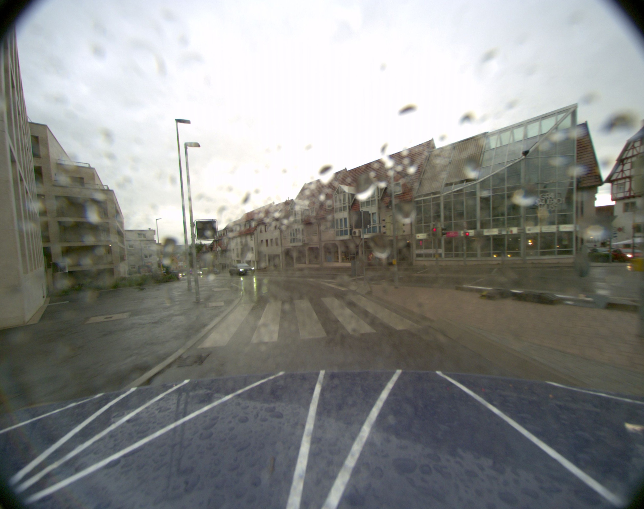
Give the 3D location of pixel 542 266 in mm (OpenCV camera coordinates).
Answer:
(16530, 725, 17026)

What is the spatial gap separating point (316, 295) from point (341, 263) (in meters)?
19.8

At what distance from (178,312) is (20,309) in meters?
3.57

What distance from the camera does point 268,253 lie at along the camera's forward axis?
141 feet

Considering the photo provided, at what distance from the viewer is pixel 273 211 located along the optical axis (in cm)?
4323

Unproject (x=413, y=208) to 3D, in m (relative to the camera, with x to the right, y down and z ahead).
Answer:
(8.56, -4.62, 21.45)

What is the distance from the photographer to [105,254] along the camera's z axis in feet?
104

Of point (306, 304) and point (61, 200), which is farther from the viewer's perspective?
point (61, 200)

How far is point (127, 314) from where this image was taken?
7564 mm

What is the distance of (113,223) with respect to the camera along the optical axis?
2868 centimetres

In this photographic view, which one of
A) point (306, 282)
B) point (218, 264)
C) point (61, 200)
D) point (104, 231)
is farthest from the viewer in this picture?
point (218, 264)

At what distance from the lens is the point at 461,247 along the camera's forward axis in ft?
63.3

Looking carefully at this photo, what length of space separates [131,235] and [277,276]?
61.1 metres

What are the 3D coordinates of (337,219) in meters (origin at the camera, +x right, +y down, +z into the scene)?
(1.78, -4.65, 27.88)

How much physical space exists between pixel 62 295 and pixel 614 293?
3137cm

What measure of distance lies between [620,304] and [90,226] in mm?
44584

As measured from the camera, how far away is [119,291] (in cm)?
1858

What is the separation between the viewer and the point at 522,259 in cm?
1709

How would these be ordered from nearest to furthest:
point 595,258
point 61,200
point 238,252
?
point 595,258
point 61,200
point 238,252

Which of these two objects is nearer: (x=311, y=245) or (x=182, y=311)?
(x=182, y=311)

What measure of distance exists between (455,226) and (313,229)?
18362mm

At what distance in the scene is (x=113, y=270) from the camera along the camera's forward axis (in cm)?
3082
